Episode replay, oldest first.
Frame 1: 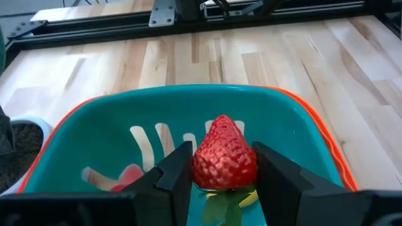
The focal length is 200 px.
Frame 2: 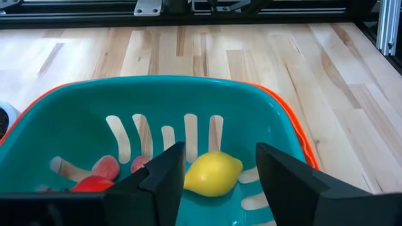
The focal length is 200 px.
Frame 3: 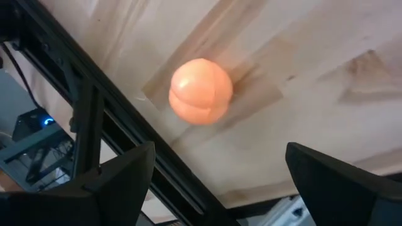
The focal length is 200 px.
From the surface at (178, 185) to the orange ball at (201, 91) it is 17.5 centimetres.
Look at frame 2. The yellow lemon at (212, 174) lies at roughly 18.7 centimetres from the camera.
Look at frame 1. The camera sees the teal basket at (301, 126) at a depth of 16.8 centimetres.
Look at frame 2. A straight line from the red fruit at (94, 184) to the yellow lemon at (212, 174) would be 10.3 centimetres long.
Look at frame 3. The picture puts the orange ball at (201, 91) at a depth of 16.6 centimetres.
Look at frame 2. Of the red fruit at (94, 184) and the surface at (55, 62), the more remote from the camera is the surface at (55, 62).
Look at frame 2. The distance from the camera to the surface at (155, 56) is 34.6 centimetres.
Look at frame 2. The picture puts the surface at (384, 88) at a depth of 30.9 centimetres.
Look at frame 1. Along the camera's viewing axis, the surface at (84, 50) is 40.3 centimetres out.
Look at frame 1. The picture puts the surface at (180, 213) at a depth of 7.2 centimetres.
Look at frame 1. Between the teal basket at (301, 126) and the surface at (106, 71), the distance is 32.6 centimetres.
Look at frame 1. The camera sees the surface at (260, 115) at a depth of 19.1 centimetres.
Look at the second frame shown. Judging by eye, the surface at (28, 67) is 32.7 centimetres from the camera.
